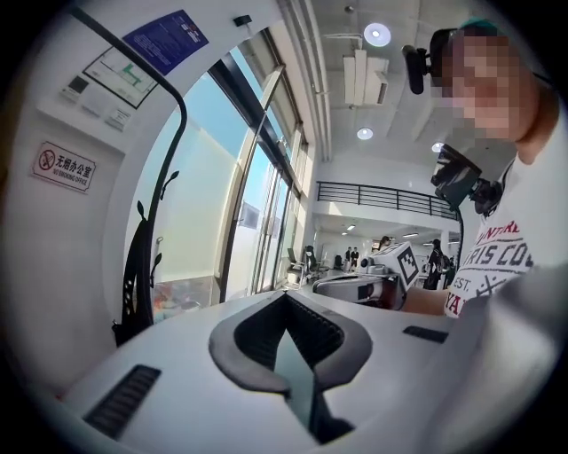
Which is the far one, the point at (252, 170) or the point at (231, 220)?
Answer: The point at (252, 170).
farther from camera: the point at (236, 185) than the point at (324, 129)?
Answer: No.
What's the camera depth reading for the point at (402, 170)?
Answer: 407 centimetres.
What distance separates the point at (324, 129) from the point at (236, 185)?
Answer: 394 centimetres.
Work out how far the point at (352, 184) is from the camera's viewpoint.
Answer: 455 centimetres.
